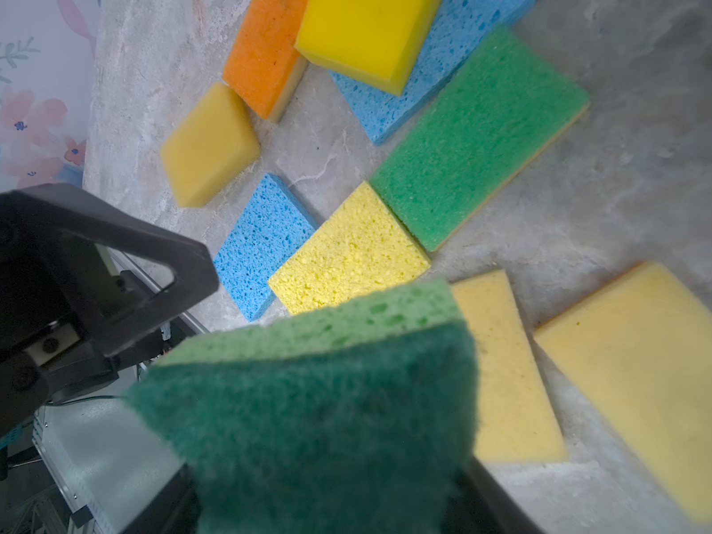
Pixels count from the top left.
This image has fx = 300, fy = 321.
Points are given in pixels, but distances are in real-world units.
The spot at pixel <298, 220> and the spot at pixel <618, 369> are 0.234 m apart.
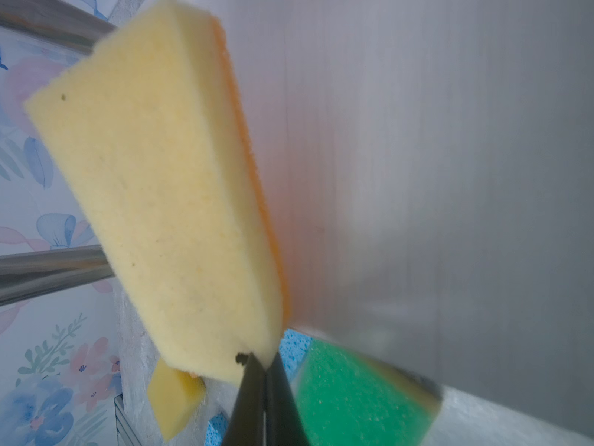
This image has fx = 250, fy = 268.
The spot at pixel <483, 232> and the spot at pixel <273, 75> are 0.093 m apart.
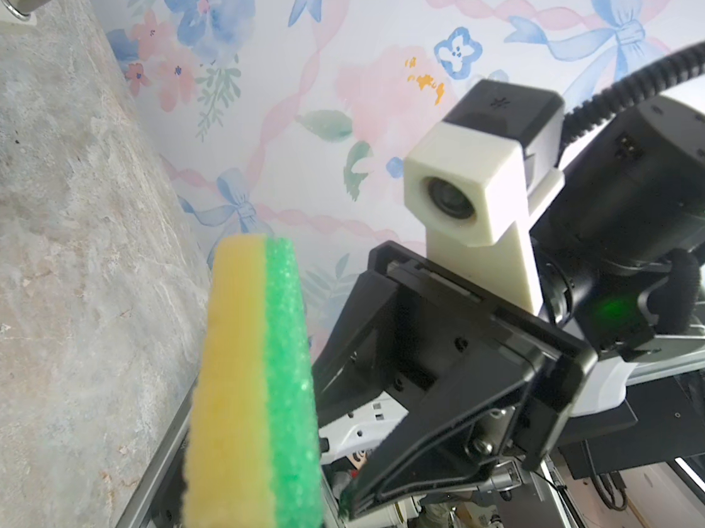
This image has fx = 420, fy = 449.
The spot at pixel <418, 43> and the spot at pixel <256, 34> are 0.242 m apart.
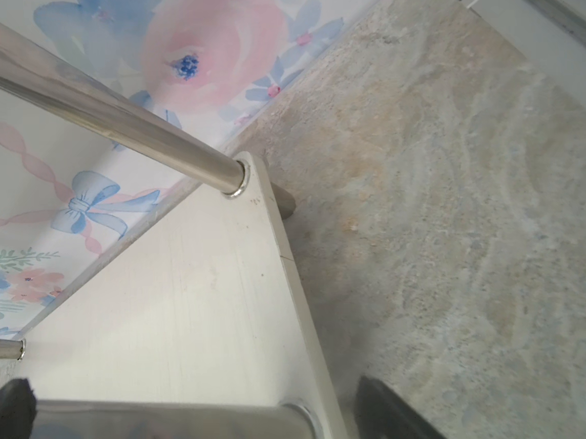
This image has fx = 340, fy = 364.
The spot at pixel <440, 407> and the spot at pixel <508, 120> are 0.160 m apart.
